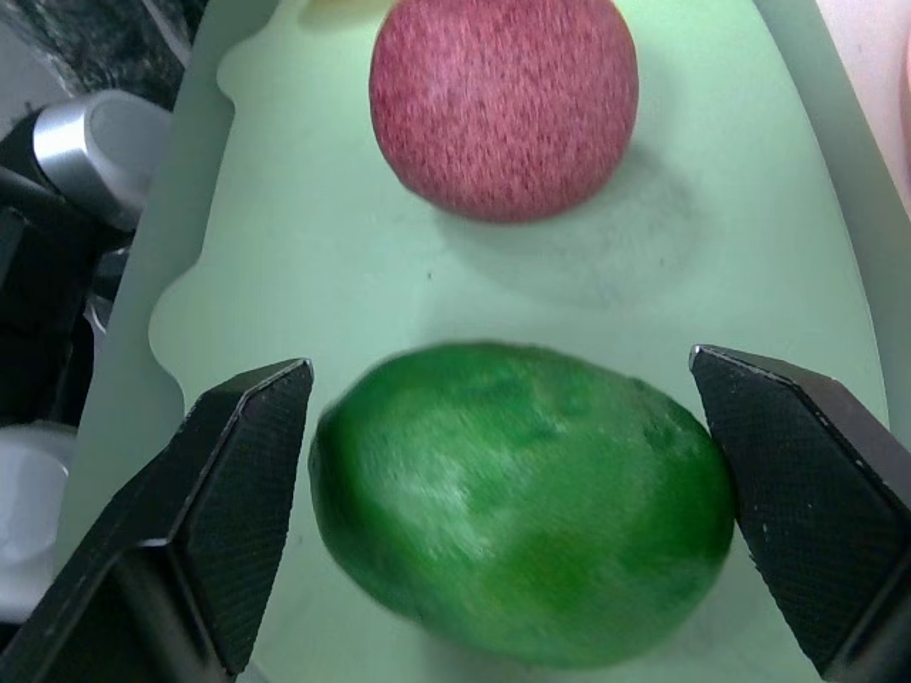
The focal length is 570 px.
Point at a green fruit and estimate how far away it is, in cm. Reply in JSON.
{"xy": [520, 497], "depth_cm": 7.1}
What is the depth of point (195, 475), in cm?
6.2
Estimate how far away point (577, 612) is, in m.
0.070
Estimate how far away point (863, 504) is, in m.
0.061
